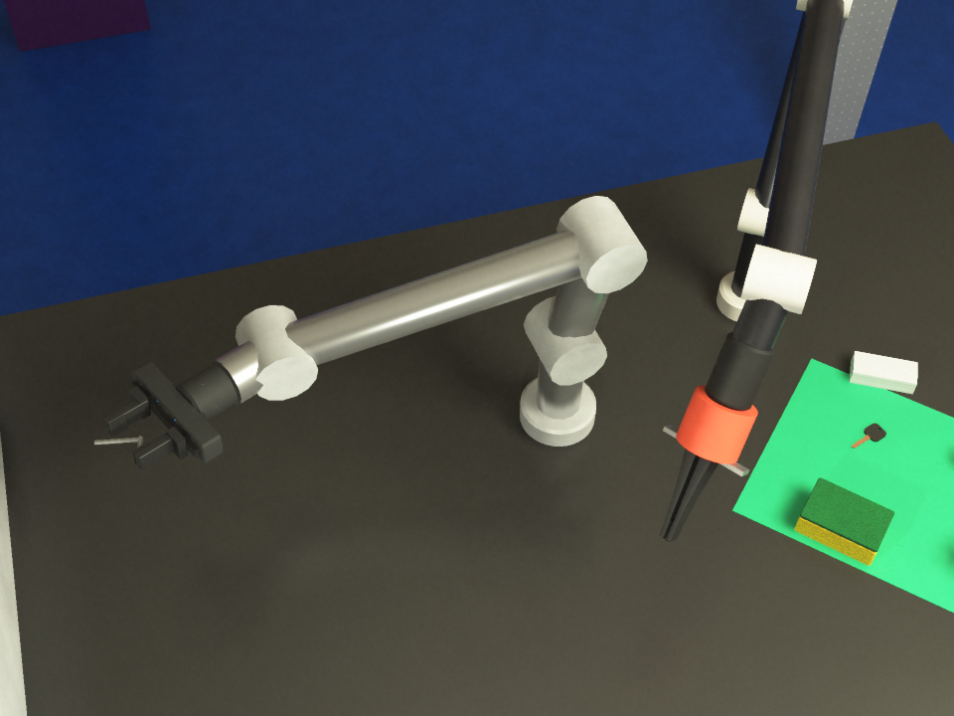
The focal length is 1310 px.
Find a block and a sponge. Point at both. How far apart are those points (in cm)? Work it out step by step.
Block: at (883, 372), depth ~ 175.0 cm
Sponge: at (844, 521), depth ~ 158.6 cm
Offset across the image ~ 20.5 cm
Depth offset = 175.0 - 158.6 = 16.4 cm
Straight-line distance = sqrt(offset across the image**2 + depth offset**2) = sqrt(20.5**2 + 16.4**2) = 26.3 cm
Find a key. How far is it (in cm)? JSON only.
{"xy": [872, 435], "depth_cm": 171.0}
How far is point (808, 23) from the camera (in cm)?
151.1
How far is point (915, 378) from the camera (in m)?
1.744
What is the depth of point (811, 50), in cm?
147.7
